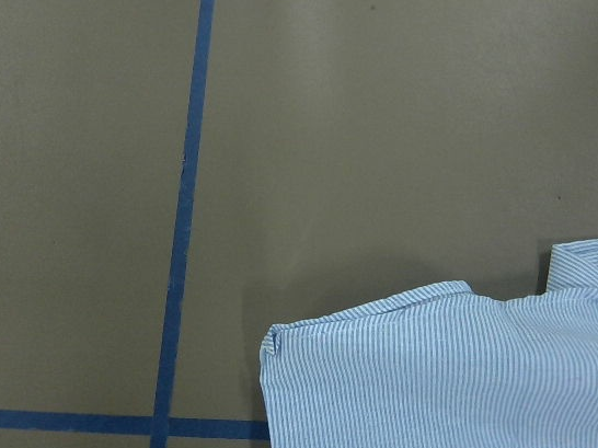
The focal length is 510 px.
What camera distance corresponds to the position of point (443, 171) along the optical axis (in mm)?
328

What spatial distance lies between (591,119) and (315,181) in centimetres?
19.0

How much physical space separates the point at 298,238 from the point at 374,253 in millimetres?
48

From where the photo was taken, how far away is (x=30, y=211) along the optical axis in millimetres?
326

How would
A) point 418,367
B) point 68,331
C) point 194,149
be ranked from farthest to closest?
1. point 194,149
2. point 68,331
3. point 418,367

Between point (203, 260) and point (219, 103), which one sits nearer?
point (203, 260)

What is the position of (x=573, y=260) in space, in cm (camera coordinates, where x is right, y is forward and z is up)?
(16.8, 30.9, -2.2)

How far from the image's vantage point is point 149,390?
0.30 metres

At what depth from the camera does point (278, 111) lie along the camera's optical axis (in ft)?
1.12

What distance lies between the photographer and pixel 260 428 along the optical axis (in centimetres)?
29.0

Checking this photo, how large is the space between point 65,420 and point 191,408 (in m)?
0.07

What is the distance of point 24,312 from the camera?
310 millimetres

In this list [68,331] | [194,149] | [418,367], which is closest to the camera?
[418,367]

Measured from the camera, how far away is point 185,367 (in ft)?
0.98

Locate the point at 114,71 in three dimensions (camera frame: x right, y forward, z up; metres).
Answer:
(-0.127, 0.352, 0.105)

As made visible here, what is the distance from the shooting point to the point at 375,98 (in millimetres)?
343

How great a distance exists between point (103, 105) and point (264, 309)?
0.578ft

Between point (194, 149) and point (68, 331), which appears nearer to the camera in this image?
point (68, 331)

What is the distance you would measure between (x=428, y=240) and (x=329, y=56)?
0.14 meters

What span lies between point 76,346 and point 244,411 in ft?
0.35

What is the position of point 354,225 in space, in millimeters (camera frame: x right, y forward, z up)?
(35, 320, -1)

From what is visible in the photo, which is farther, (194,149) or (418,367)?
(194,149)

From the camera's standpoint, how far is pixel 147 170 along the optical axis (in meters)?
0.33
